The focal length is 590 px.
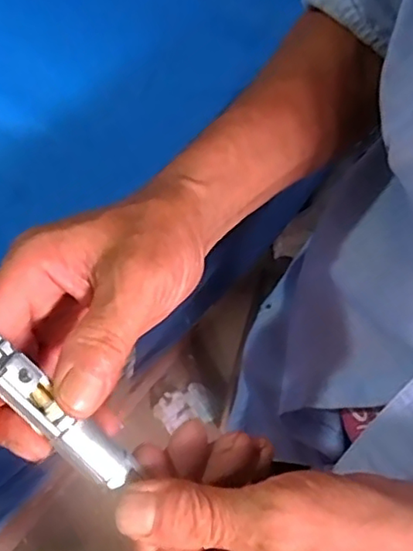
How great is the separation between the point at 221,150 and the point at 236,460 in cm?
15.5

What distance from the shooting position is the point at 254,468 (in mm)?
275

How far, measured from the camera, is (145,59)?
18.34 inches

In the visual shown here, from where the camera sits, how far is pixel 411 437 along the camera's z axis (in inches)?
12.62

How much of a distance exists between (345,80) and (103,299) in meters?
0.207

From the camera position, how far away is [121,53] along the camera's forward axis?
46.9 centimetres

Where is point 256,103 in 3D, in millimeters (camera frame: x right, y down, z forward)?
(26, -94, 330)

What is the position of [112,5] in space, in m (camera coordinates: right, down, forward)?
(-0.082, -0.230, 0.504)

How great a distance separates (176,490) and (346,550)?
0.225ft

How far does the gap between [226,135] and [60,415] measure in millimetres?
169

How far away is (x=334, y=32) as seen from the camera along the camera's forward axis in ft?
1.166

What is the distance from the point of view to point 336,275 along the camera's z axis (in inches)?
14.73

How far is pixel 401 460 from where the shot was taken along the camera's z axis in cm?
31.9

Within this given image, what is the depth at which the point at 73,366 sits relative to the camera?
9.41 inches

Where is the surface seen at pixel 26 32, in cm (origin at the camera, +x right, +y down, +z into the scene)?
(-15.3, -20.4, 49.1)

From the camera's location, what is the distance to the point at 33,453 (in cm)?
23.9
